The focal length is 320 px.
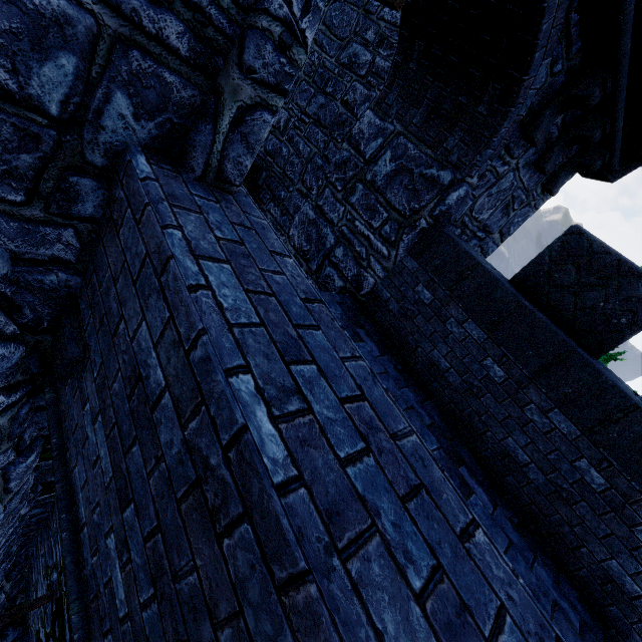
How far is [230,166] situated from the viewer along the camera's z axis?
2324mm

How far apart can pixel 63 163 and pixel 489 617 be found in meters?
3.11

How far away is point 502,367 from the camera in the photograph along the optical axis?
3.83 meters

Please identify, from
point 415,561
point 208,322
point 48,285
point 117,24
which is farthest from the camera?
point 48,285

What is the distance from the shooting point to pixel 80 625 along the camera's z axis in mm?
2221

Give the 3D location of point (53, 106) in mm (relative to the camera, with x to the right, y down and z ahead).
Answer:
(-1483, -1188, 1781)

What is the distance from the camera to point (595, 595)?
10.6 feet

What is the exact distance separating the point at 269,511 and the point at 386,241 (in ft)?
14.4

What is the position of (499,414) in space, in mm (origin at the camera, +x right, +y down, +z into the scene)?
(2126, 1120, 3832)

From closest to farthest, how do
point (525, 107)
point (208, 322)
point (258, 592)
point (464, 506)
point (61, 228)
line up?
point (258, 592) → point (208, 322) → point (464, 506) → point (61, 228) → point (525, 107)

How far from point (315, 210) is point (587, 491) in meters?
5.36

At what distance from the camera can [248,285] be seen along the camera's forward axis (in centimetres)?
173

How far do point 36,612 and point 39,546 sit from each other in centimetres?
120

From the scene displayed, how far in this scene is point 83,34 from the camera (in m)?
1.64

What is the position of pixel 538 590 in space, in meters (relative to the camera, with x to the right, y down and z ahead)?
(2.00, 2.48, 2.96)

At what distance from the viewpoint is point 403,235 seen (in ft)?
15.4

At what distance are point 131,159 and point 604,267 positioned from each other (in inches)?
189

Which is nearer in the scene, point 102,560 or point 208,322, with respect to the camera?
point 208,322

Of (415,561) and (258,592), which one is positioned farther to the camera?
(415,561)

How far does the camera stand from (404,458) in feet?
4.85

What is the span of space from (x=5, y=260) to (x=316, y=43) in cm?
924

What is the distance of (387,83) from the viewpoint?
4895 mm

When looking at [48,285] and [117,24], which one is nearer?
[117,24]
